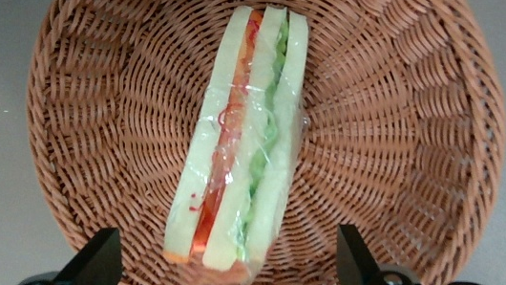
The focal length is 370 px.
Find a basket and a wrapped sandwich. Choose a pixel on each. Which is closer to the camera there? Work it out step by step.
Basket: pixel (404, 113), depth ~ 24.4 cm
Wrapped sandwich: pixel (246, 150), depth ~ 17.5 cm
Compare the depths: 17.5 < 24.4
Closer to the camera: wrapped sandwich
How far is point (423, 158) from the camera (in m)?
0.244
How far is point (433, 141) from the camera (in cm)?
23.3
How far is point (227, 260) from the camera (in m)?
0.151
